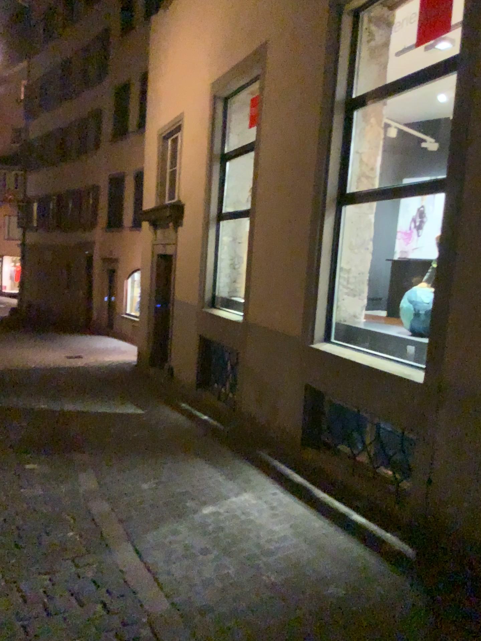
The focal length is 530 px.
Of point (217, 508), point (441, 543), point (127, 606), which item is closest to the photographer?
point (127, 606)

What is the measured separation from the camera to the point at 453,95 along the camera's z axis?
338 cm

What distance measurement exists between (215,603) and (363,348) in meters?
2.58

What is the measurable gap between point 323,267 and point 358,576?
8.88 ft

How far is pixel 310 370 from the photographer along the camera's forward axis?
4945 millimetres

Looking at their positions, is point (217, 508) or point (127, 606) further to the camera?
point (217, 508)

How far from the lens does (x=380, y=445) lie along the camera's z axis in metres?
4.15

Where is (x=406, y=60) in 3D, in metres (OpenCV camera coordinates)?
(1.29, -1.97, 4.13)

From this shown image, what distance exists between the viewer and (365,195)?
14.6ft

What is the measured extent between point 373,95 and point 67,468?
4158mm

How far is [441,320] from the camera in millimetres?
3488

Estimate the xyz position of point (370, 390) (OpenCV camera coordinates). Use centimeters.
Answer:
(103, 61, 418)

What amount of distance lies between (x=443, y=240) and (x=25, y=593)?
125 inches

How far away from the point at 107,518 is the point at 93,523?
12 cm

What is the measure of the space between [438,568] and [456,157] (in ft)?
8.28

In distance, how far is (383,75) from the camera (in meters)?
4.50

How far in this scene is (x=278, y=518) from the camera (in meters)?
3.85

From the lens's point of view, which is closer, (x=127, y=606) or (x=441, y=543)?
(x=127, y=606)

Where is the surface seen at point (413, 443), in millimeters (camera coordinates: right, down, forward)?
(1225, 915, 3742)

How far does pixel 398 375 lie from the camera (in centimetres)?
389

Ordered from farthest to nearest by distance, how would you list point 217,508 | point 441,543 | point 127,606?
1. point 217,508
2. point 441,543
3. point 127,606

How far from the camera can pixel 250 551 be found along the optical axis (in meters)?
3.36
